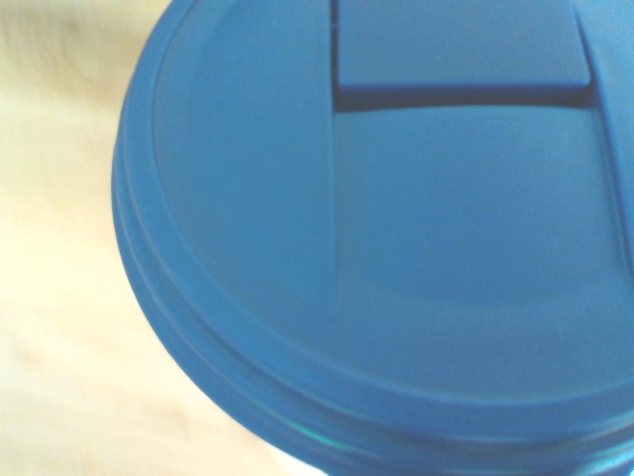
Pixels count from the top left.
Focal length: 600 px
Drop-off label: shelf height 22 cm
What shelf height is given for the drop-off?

The shelf height given is 22 cm.

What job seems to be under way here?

It isn't clear, as the photo only shows a close view of a lidded container with nothing happening to it.

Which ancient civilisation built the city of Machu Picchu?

The Inca

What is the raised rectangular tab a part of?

The round blue lid

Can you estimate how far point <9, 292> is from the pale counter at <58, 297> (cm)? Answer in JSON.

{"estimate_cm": 3}

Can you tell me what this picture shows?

A close-up, slightly blurry view from above of a round blue plastic lid, with a pale wood-like surface beneath it.

